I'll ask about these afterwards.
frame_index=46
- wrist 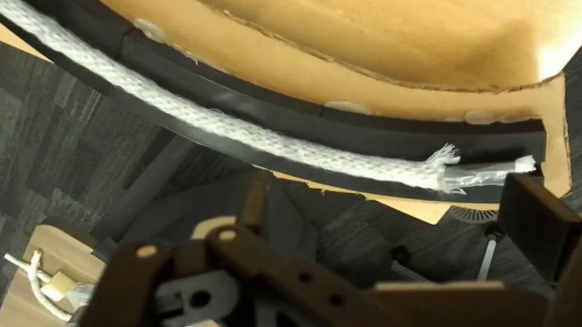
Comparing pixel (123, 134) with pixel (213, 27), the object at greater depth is pixel (123, 134).
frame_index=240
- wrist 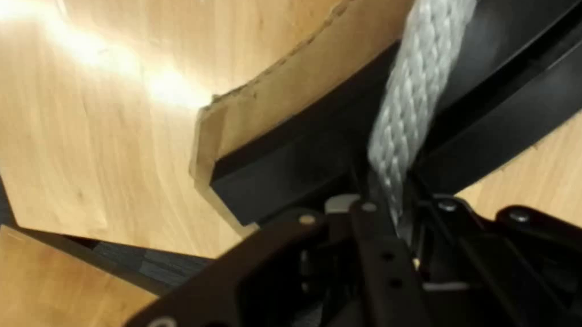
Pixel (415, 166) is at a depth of 0.5 ft.
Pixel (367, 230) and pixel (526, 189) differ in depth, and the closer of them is pixel (367, 230).
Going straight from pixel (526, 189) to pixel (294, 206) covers 0.6 ft.
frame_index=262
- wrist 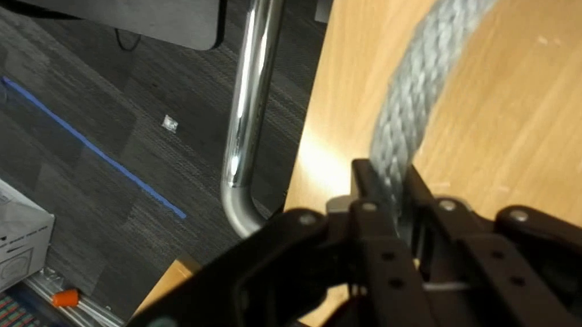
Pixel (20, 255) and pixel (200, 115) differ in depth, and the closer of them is pixel (200, 115).
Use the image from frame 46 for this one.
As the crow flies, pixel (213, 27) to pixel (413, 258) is 5.0 ft.
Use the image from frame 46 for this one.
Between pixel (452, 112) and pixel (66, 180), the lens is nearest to pixel (452, 112).
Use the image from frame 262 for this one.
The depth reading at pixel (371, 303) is 0.3 ft.
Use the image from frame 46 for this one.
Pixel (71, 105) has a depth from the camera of 5.7 ft.
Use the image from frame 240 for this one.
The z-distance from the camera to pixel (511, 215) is 0.4 ft.
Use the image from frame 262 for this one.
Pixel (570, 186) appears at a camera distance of 0.8 ft.
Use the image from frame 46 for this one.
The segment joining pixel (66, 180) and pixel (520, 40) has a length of 6.9 ft.
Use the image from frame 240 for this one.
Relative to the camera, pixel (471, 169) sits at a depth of 0.5 ft.
